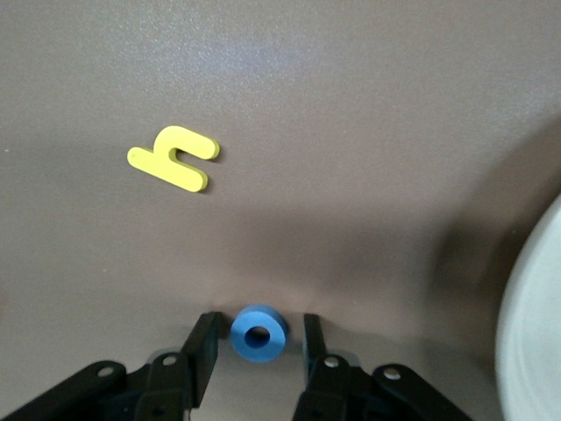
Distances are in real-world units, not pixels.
Tell me how far it is between the spot at pixel <181, 388> and the spot at pixel <152, 222>.
As the crow flies, the spot at pixel <181, 388> to the spot at pixel <152, 222> is 77 mm.
Estimate the camera's range to the spot at pixel <372, 268>.
The range from the camera to the spot at pixel <372, 268> is 150 mm.
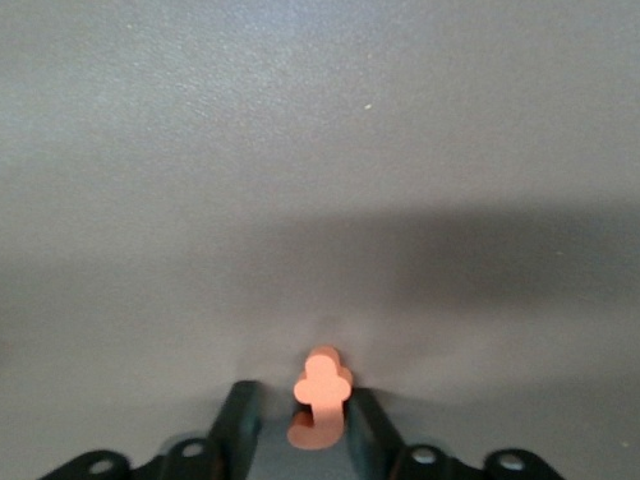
Tell me how far it is between the spot at pixel <358, 439> and the spot at pixel <68, 452>.
As the crow flies, the spot at pixel <358, 439> to the spot at pixel <68, 452> is 108 mm.
Estimate the camera's range to the spot at pixel <358, 439>.
The range from the camera to the spot at pixel <358, 439> is 129 mm.
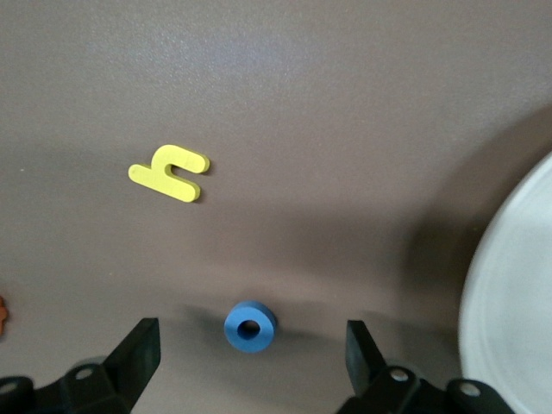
Tell me how far it is between the spot at pixel <163, 109> and the spot at pixel <385, 34>.
As the crow flies, the spot at pixel <163, 109> to the spot at pixel <385, 34> is 107 mm.
Estimate the camera's range to the spot at pixel <61, 25>.
The range from the camera to the spot at pixel <61, 25> is 156 mm.
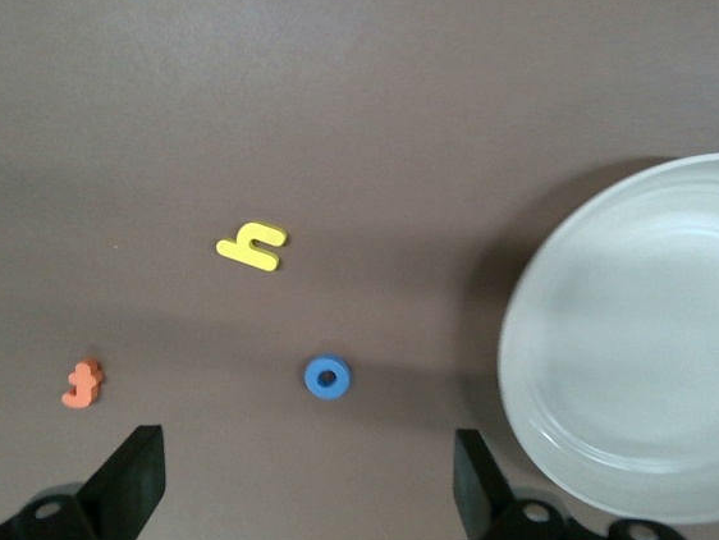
Tell me how far it is between the spot at pixel <223, 275> and the spot at pixel <553, 518>.
As the crow flies, the spot at pixel <223, 275> to the spot at pixel <553, 518> is 215 mm.
Estimate the camera's range to the spot at pixel <553, 518>.
The range from the camera to the spot at pixel <553, 518> is 104 mm.
